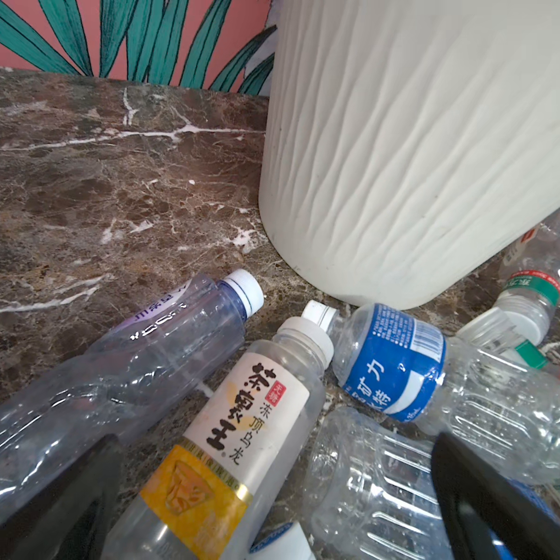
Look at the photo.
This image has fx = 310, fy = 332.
If the robot visits the blue-labelled bottle located at (443, 386) first and then the yellow label located at (194, 498), which way does it travel between them, left or right? -> Left.
Using pixel coordinates with the origin at the top-left corner, does the blue-labelled bottle located at (443, 386) have a larger x value than the yellow label located at (194, 498)? -> Yes.
Cropping slivers off the image's lower edge, which object is lost sooner, the yellow label located at (194, 498) or the blue-labelled bottle located at (443, 386)? -> The yellow label.
